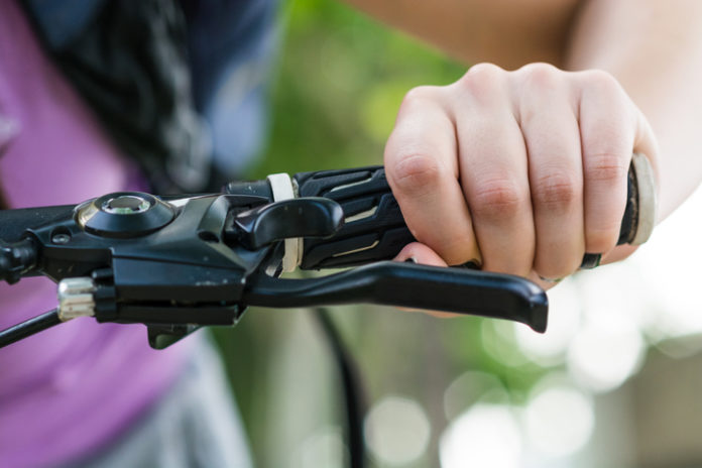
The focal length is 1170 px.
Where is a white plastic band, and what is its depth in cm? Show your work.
Position in the image: (278, 196)
Edges: (279, 173), (294, 270)
Size in pixels = √((294 − 279)² + (270 − 173)²) = 98 px
Real size ≈ 3.5 cm
Distance from the camera = focal length × real size / size in pixels = 1170 × 3.5 / 98 = 41.8 cm
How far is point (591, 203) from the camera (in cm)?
40.2
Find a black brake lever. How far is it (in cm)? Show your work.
Position in the image: (408, 291)
Edges: (248, 285), (545, 298)
Size in pixels = √((545 − 248)² + (298 − 285)²) = 297 px
Real size ≈ 8.8 cm
Distance from the camera = focal length × real size / size in pixels = 1170 × 8.8 / 297 = 34.7 cm
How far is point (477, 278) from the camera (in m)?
0.34
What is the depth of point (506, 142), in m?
0.40
